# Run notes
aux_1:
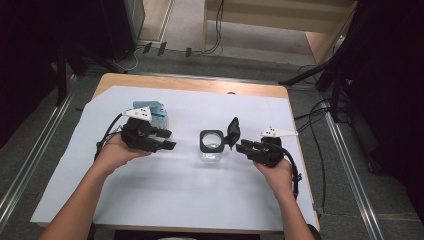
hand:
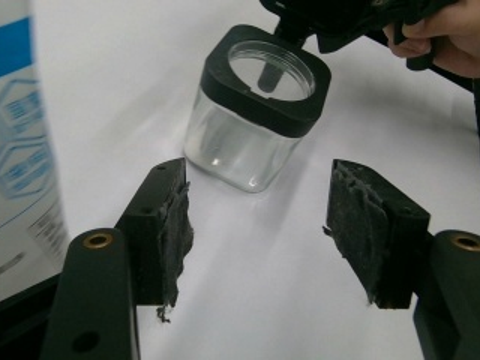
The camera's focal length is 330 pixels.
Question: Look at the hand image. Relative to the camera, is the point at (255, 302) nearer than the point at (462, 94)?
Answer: Yes.

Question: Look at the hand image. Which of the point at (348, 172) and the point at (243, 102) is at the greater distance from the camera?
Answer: The point at (243, 102).

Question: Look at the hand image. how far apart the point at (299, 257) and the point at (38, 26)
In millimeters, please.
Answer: 292 millimetres.

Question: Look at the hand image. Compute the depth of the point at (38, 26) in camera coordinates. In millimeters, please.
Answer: 276 millimetres.

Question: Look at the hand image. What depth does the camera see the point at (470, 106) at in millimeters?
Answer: 428 millimetres.

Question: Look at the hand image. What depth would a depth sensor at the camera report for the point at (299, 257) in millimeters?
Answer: 226 millimetres.

